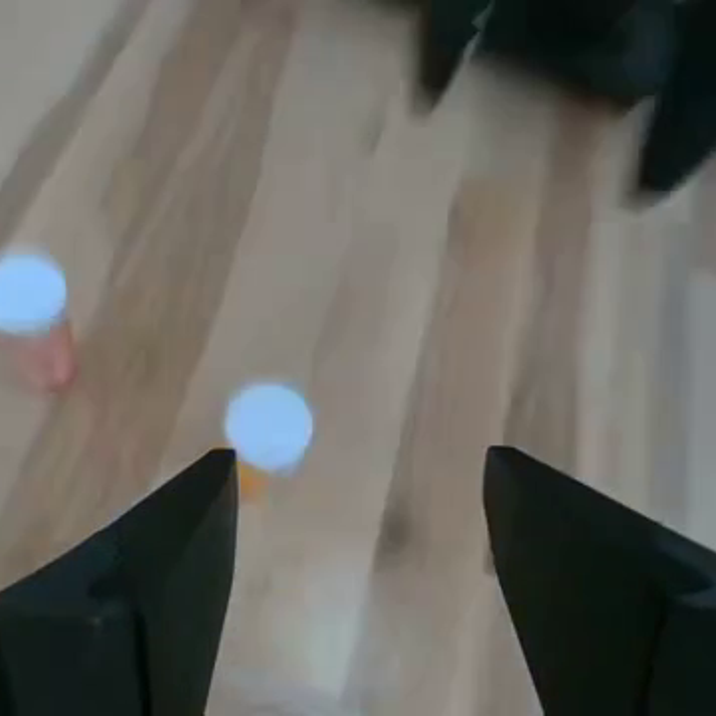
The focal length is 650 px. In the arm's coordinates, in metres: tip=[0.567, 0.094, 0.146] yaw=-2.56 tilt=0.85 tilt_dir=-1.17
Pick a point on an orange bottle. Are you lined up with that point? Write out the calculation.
Orange bottle: pixel (271, 430)
Spot straight below the gripper: (227, 586)
Gap right in the picture ≈ 0.003 m
Gap up in the picture ≈ 0.035 m
Picture right, in the arm's axes = (cos(yaw), sin(yaw)) = (cos(-2.56), sin(-2.56)) = (-0.836, -0.549)
Picture up, in the arm's axes = (-sin(yaw), cos(yaw)) = (0.549, -0.836)
Move = gap right × picture right + gap up × picture up = 0.003 × (-0.836, -0.549) + 0.035 × (0.549, -0.836) = (0.017, -0.031) m
New position = tip + move = (0.567, 0.094) + (0.017, -0.031) = (0.584, 0.063) m
Length of the move = √(0.017² + (-0.031)²) = 0.035 m
Lined up (within 0.02 m)? 0.035 ≥ 0.02, so no
